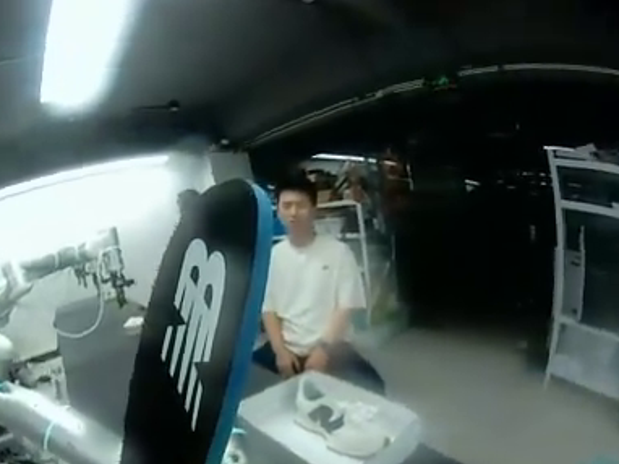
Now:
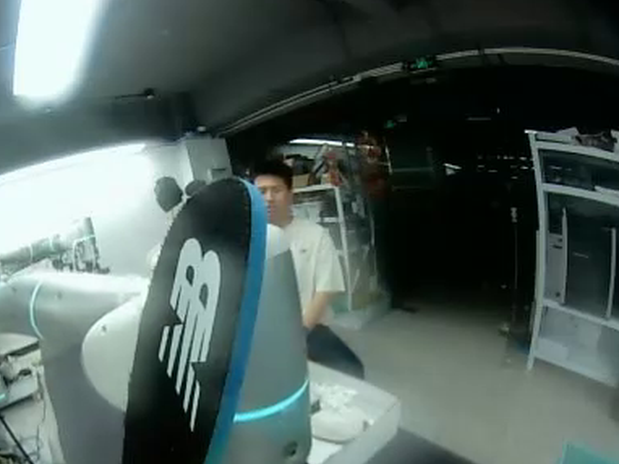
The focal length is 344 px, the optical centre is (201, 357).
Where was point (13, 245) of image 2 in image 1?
[38, 253]
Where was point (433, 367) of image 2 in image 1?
[452, 385]
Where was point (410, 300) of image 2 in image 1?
[430, 318]
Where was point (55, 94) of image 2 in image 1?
[81, 103]
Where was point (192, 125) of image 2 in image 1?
[216, 138]
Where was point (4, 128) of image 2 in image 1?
[29, 135]
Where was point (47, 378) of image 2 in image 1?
[68, 386]
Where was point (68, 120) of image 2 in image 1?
[93, 130]
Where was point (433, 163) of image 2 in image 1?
[454, 179]
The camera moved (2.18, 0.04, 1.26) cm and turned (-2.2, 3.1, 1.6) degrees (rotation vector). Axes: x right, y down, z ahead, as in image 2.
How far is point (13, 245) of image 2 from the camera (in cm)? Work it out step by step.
Match in image 1: (38, 253)
Lens distortion: too large to triangulate
Estimated depth ≈ 130.1 cm
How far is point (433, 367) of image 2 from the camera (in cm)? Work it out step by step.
Match in image 1: (452, 385)
Lens distortion: too large to triangulate
Estimated depth ≈ 223.4 cm
